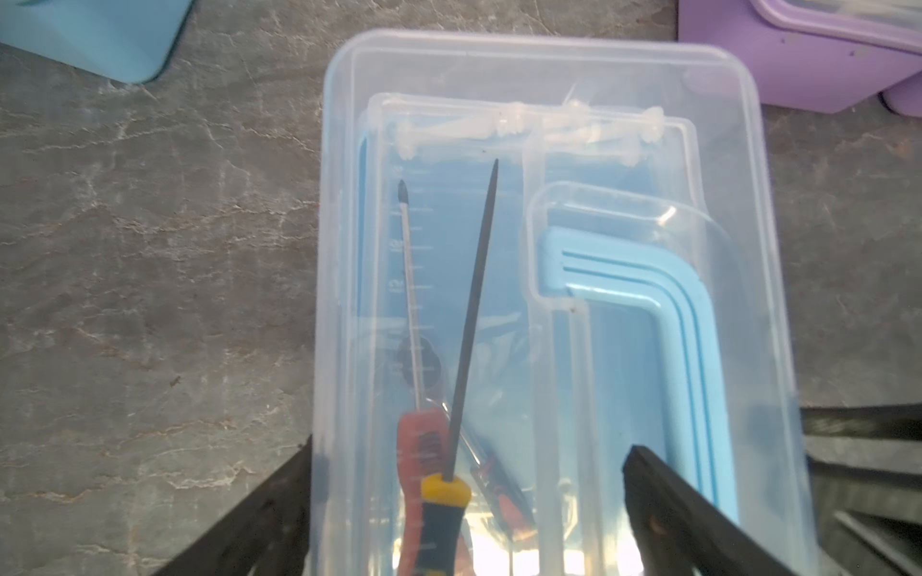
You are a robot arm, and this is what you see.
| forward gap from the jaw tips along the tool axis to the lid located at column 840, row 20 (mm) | 158 |
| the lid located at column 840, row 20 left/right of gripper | right |
